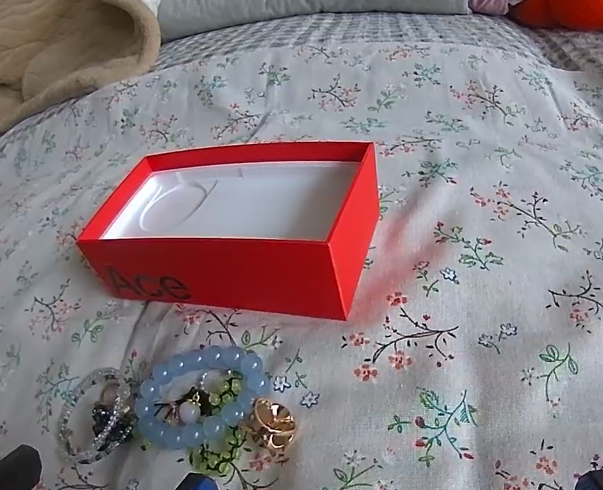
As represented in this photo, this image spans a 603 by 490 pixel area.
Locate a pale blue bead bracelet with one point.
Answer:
(202, 397)

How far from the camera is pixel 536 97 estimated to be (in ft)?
1.28

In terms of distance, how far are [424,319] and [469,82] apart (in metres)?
0.32

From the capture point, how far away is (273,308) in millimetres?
237

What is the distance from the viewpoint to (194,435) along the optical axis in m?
0.18

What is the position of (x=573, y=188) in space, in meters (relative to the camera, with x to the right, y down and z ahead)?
(0.200, -0.054, 0.274)

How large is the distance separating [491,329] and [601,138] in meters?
0.29

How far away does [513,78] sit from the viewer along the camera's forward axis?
41.0 cm

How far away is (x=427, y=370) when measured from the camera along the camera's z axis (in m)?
0.19

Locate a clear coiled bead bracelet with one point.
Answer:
(90, 414)

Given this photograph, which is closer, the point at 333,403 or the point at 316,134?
the point at 333,403

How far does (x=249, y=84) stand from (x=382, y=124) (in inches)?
7.05

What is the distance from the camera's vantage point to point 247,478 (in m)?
0.17

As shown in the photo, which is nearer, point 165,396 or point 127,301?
point 165,396

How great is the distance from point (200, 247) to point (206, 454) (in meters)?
0.10

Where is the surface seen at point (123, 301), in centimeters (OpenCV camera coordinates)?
(-13.0, 3.3, 28.7)

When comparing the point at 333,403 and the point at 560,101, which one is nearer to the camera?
the point at 333,403

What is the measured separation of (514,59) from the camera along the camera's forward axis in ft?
1.43

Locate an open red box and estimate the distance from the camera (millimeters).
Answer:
[233,271], 221 millimeters

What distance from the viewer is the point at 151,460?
7.28 inches
